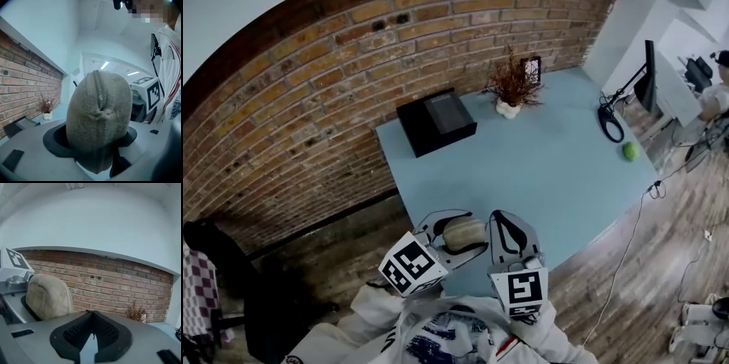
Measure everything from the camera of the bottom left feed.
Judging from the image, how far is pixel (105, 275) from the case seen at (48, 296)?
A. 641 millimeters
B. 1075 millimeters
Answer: A
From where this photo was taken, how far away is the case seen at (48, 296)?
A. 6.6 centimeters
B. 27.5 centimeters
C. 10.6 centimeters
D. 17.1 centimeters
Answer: A
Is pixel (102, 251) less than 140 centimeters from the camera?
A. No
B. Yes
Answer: B
